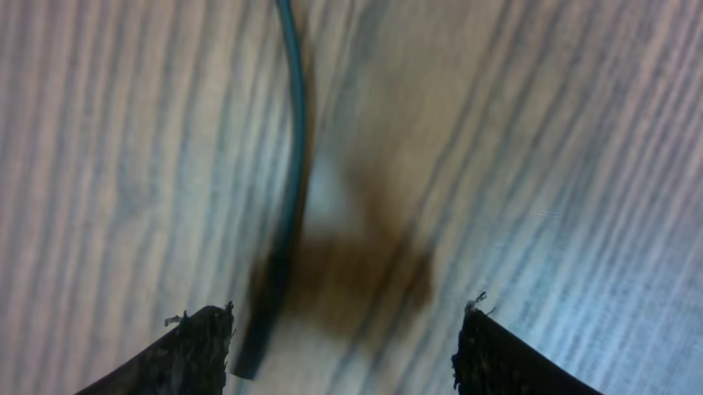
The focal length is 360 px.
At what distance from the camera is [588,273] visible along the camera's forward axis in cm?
10.8

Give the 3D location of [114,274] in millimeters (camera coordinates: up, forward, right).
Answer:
(-27, 119, -79)

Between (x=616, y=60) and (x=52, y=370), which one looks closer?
(x=616, y=60)

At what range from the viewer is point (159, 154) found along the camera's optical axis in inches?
4.44

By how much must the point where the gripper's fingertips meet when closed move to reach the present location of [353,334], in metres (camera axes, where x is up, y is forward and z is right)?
(-0.010, 0.021, 0.002)

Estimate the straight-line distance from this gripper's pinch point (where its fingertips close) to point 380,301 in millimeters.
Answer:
22

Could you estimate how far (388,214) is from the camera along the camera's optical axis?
0.110 meters

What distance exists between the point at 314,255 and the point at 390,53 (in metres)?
0.066

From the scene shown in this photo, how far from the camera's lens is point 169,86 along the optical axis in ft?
0.360

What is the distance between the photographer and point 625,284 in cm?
10.8

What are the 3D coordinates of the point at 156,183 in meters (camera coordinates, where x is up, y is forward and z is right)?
(0.004, 0.114, -0.062)

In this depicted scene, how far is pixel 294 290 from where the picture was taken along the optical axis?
116 mm

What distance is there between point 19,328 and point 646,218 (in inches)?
8.24

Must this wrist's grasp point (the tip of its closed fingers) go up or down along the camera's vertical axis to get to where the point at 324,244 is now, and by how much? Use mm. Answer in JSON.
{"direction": "up", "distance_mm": 20}

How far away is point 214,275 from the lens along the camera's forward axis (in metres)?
0.117

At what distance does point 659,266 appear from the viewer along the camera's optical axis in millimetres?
106

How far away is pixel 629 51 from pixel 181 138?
13.4cm

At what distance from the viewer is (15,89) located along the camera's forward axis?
0.113m

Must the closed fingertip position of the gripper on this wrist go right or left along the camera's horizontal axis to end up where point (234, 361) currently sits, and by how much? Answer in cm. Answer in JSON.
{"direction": "left", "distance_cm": 3.8}

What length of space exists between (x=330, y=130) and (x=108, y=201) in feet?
0.252

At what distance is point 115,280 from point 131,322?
0.015 metres

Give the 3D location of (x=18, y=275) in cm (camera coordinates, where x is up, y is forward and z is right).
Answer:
(-2.8, 12.2, -11.4)

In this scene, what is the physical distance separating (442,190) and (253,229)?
60 millimetres
